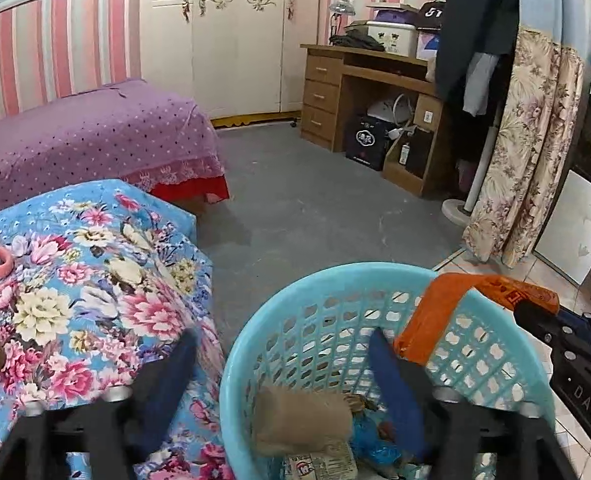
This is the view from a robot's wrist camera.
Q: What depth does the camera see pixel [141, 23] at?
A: It's roughly 1568 millimetres from the lens.
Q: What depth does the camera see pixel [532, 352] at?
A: It's roughly 189 millimetres from the lens.
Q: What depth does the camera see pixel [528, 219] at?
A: It's roughly 940 millimetres from the lens.
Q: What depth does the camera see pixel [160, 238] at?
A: It's roughly 370 millimetres from the lens.
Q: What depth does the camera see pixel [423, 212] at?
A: It's roughly 1450 millimetres from the lens.
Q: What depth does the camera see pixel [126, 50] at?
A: It's roughly 2046 millimetres from the lens.
